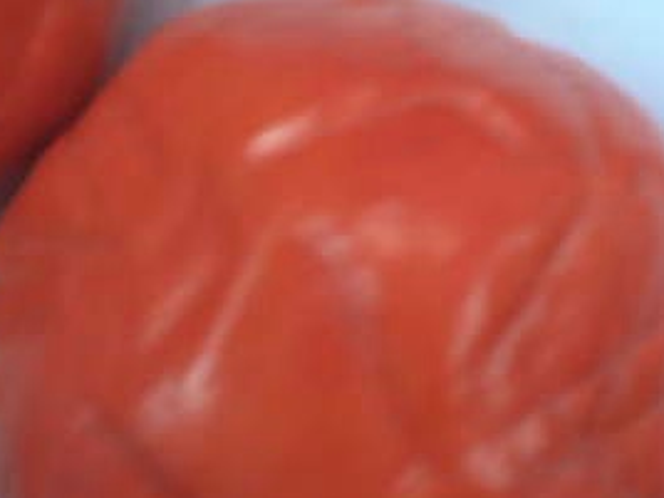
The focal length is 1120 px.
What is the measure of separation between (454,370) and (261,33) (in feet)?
0.112

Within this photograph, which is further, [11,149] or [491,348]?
[11,149]

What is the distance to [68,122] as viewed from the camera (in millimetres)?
113

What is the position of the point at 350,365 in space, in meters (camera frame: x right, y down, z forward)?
(0.001, 0.008, 0.077)

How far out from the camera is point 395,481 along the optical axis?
0.076m

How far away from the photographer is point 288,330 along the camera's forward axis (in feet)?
0.254

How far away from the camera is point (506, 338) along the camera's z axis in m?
0.078

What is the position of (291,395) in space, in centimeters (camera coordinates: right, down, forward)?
(-0.3, 1.0, 7.7)

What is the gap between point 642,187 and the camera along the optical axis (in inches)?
3.46

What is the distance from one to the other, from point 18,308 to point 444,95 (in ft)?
0.119

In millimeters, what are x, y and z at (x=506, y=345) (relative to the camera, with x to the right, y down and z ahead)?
(12, 7, 78)

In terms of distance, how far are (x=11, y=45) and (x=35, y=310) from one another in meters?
0.028

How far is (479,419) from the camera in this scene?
0.252 feet

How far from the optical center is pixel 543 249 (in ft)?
0.259

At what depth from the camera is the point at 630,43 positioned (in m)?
0.145

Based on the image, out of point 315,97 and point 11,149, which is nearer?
point 315,97

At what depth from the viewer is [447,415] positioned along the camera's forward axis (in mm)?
77

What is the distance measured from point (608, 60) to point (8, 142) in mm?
77
